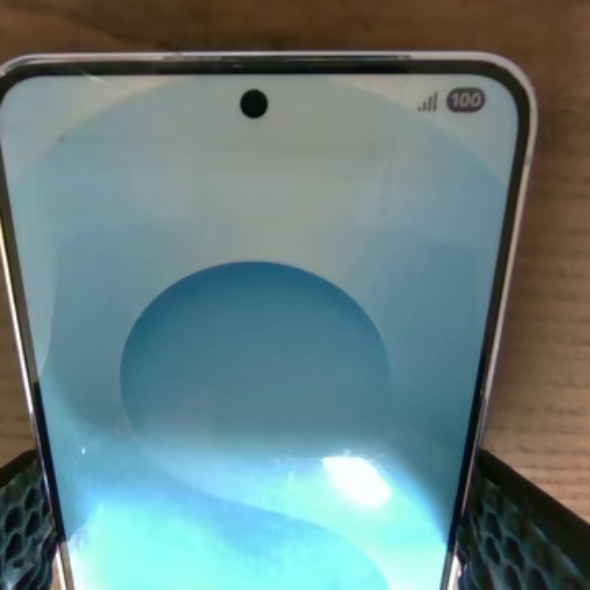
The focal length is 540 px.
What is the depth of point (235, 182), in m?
0.07
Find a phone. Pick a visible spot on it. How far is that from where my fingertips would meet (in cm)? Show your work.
Where the fingertips would meet: at (242, 484), depth ≈ 9.5 cm
Phone: at (256, 202), depth ≈ 7.1 cm
Ahead = object depth - fingertip depth = 7.1 - 9.5 = -2.4 cm
Right of the fingertips ≈ 0.2 cm
Down from the fingertips ≈ -4.6 cm
Total distance = √(ahead² + right² + down²) = √((-2.4)² + 0.2² + (-4.6)²) = 5.2 cm
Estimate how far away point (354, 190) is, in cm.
7.0
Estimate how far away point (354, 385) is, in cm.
8.0
